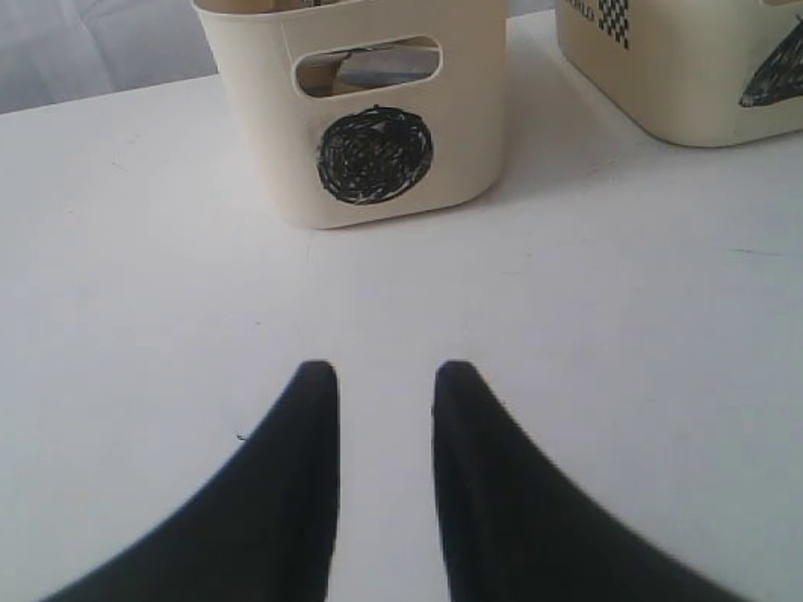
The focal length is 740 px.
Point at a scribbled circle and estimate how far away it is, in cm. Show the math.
Pixel: (375, 150)
Endpoints: (319, 175), (430, 136)
Size in the image = √((430 − 319)² + (175 − 136)²) = 118 px
Real size ≈ 7.3 cm
Depth = focal length × real size / size in the image = 740 × 7.3 / 118 = 45.8 cm
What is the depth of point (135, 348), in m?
0.425
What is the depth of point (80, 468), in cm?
35.7
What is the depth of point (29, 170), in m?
0.628
